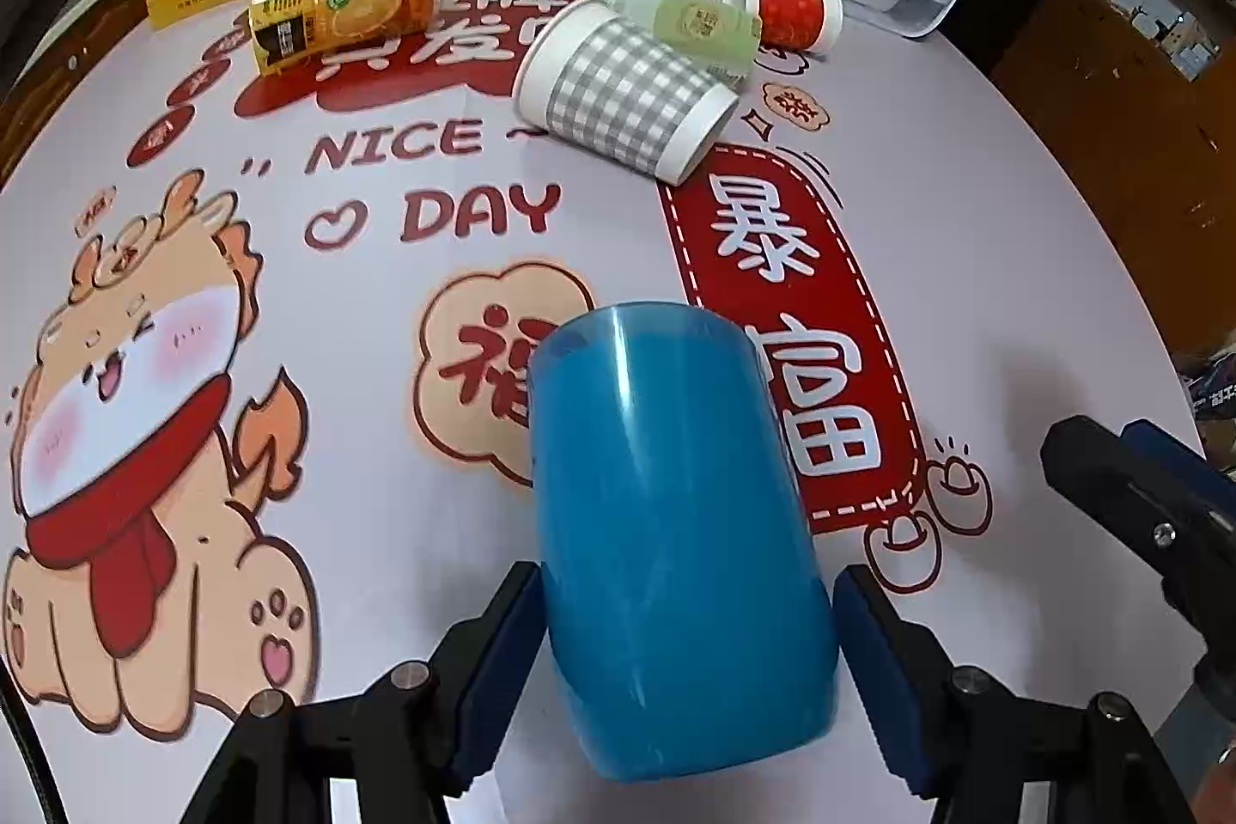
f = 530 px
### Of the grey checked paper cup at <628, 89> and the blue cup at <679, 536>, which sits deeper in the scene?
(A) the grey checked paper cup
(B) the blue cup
(A)

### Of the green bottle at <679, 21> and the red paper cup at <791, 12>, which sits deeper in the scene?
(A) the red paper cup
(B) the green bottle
(A)

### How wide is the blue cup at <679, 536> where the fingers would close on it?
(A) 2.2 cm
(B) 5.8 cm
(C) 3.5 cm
(B)

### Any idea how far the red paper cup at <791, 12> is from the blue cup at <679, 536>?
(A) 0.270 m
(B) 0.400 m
(B)

